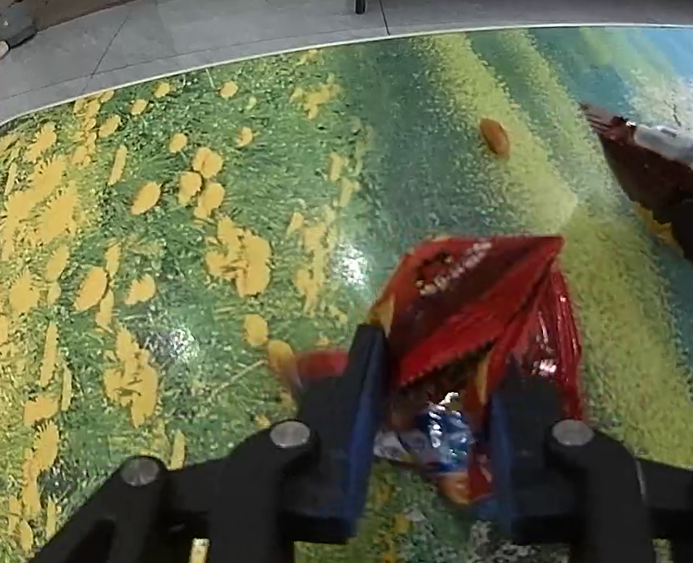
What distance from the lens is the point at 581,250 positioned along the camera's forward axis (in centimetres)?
15.4

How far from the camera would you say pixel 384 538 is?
0.115 metres

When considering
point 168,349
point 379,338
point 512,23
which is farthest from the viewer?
point 512,23

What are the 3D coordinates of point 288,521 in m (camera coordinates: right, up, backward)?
(-0.010, -0.037, -0.071)

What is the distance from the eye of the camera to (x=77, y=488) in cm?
12.7

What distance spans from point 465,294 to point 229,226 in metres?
0.101

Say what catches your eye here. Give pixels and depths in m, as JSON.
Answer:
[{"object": "table", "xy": [73, 230], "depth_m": 0.183}, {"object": "red bag", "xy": [480, 312], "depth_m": 0.100}]

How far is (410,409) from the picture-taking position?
0.107 meters

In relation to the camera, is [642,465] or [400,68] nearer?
[642,465]

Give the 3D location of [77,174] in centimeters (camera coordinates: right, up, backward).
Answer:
(-12.4, 4.3, -20.1)

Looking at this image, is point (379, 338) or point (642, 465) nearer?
point (642, 465)

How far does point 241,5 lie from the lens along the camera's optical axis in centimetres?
125.4

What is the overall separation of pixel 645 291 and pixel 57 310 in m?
0.204

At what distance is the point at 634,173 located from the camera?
129 mm

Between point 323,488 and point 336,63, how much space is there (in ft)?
0.666

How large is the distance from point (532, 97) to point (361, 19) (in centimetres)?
110.5

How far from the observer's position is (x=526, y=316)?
9.7 cm

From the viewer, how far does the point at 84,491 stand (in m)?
0.126
